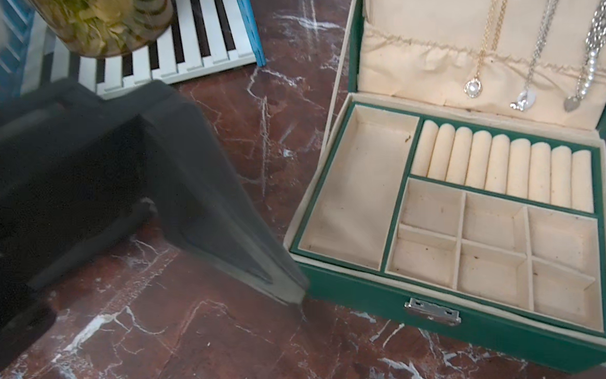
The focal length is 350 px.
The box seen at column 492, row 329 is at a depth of 8.4in.
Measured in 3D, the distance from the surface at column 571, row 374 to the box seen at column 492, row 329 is 3.3in.
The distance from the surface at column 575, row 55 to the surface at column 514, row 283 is 7.2in.
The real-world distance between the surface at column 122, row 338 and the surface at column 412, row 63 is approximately 13.1in.
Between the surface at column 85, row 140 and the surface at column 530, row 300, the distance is 9.7in.
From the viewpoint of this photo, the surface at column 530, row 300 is 8.1in away.
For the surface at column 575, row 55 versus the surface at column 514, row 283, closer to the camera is the surface at column 514, row 283.
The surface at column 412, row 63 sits 12.7in from the camera.
